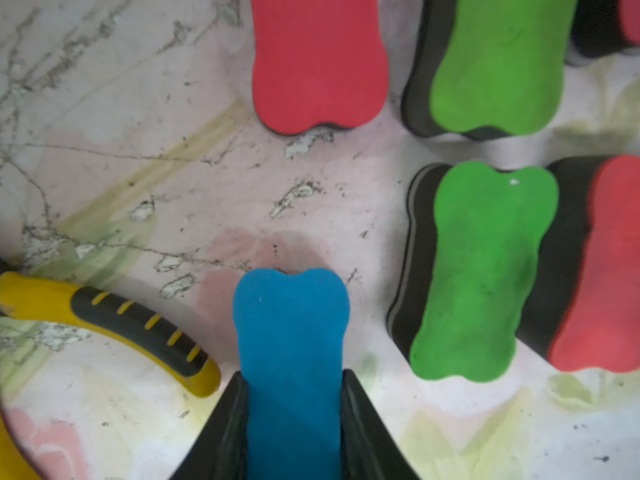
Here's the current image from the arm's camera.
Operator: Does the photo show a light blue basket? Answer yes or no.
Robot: no
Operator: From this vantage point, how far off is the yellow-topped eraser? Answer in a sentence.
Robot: This photo doesn't show any yellow-topped eraser.
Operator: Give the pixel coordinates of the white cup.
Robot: This photo doesn't show any white cup.
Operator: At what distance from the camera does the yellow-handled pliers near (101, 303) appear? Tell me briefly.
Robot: Roughly 8.8 centimeters.
